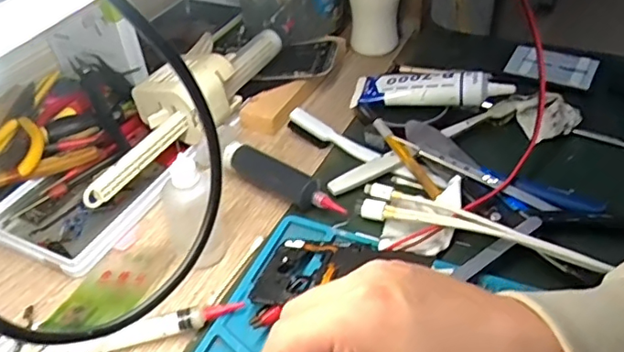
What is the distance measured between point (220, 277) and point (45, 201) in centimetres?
16.8

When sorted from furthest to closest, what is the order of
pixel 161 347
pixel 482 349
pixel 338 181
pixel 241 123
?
pixel 241 123
pixel 338 181
pixel 161 347
pixel 482 349

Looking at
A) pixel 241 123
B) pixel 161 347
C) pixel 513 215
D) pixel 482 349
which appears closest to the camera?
pixel 482 349

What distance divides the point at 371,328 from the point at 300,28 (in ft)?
1.353

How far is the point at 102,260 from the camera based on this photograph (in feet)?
1.312

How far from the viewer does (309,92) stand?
527 mm

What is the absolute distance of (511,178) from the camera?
0.418m

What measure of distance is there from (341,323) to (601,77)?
418mm

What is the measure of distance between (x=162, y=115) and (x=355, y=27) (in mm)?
241

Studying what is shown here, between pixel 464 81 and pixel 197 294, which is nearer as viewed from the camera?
pixel 197 294

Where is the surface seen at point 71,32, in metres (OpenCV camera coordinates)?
(-0.219, -0.130, 0.514)

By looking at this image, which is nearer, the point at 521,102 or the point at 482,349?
the point at 482,349

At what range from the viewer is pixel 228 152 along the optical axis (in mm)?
448

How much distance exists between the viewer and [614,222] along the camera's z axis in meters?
0.373

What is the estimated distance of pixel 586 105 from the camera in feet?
1.586

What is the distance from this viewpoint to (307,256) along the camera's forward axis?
0.379 meters

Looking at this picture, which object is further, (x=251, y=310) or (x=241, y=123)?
(x=241, y=123)

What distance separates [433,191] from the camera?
1.372ft

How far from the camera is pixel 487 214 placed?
406 millimetres

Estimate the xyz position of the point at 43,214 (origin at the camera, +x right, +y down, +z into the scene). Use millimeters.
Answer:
(-210, 30, 440)

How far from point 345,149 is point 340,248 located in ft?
0.381

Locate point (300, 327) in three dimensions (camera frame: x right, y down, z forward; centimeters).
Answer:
(-0.5, 6.4, 24.0)

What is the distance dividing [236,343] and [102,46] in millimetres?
313
